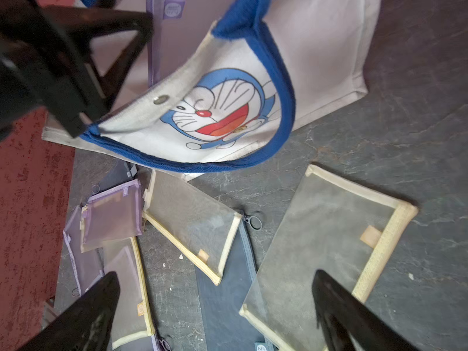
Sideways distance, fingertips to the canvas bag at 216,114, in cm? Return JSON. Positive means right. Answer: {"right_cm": 0.3}
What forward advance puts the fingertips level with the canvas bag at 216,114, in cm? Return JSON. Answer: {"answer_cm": 15.4}
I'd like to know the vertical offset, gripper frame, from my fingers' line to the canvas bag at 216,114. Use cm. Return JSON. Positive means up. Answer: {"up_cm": 4.5}
